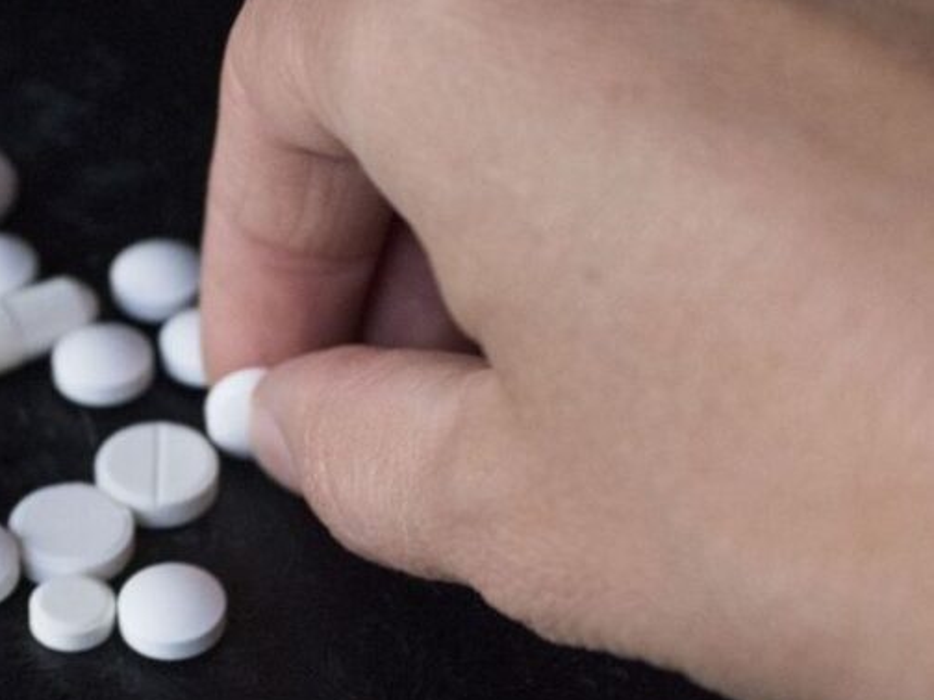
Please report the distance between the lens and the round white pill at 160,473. ~29.2 centimeters
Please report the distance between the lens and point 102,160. ~33.5 centimeters
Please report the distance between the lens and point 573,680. ~27.4 centimeters
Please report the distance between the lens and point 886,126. ~22.7 centimeters
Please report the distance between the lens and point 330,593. ~28.2 centimeters
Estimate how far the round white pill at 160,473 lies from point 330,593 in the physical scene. ~2.0 centimeters
